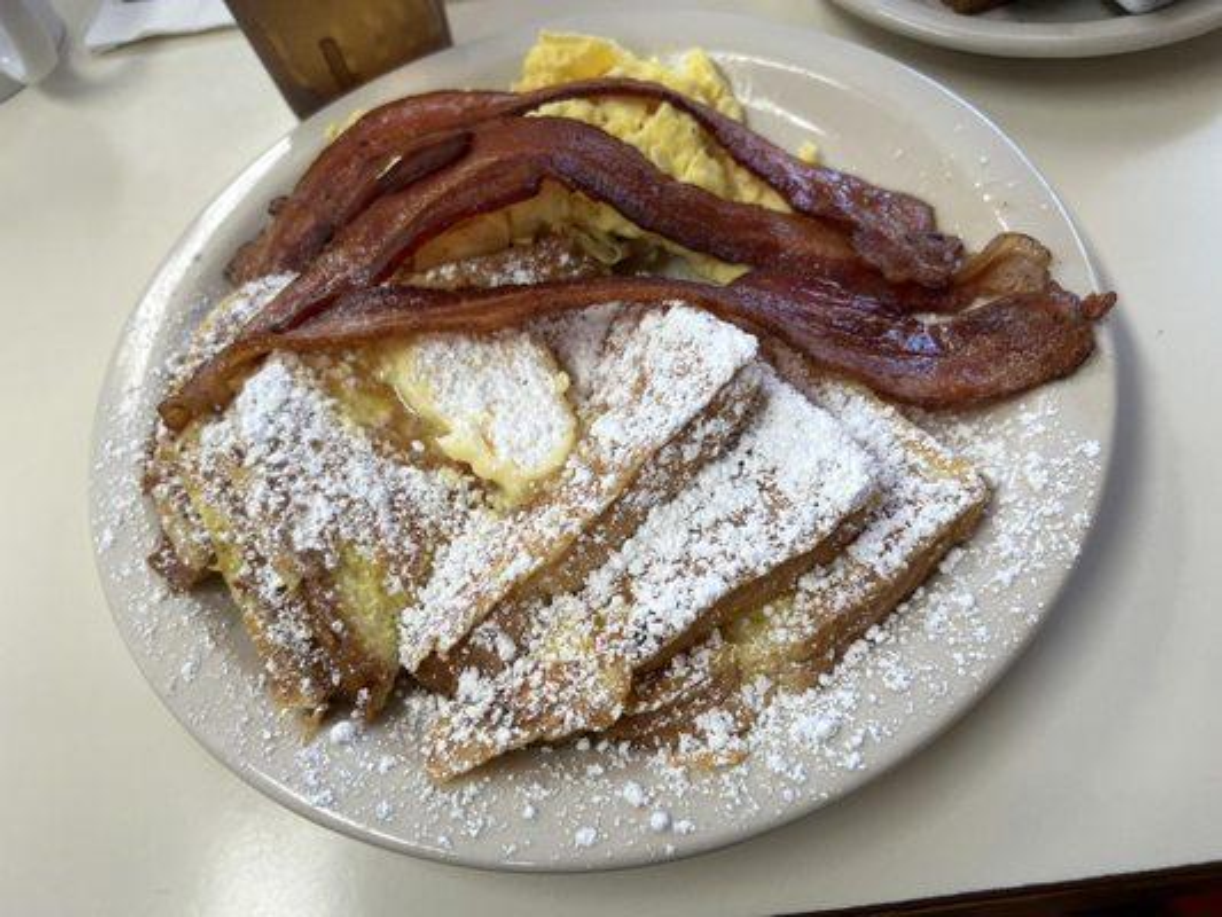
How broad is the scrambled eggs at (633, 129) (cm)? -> 11.7 cm
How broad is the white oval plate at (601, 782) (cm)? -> 28.3 cm
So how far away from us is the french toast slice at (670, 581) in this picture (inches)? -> 17.8 in
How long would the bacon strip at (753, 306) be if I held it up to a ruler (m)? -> 0.274 m
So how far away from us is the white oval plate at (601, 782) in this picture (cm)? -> 44.4 cm
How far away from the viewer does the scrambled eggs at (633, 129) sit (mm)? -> 556 mm
